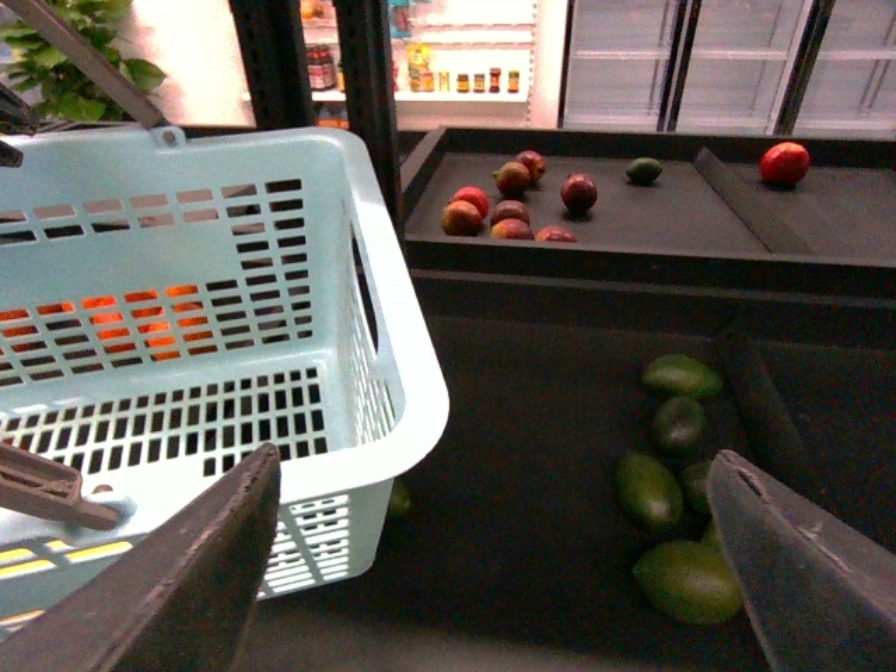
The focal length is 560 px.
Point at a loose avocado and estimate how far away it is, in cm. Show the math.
Pixel: (651, 490)
Edges: (617, 463), (680, 522)
Span in the image = sqrt((680 - 617)**2 + (522 - 463)**2) = 86 px
True span ~ 8.3 cm
Depth = focal length * true span / span in the image = 560 * 8.3 / 86 = 54.0 cm
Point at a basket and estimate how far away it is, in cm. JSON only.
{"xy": [392, 364], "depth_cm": 24.3}
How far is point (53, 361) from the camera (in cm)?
44.1
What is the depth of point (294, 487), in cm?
19.4
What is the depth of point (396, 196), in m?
0.864
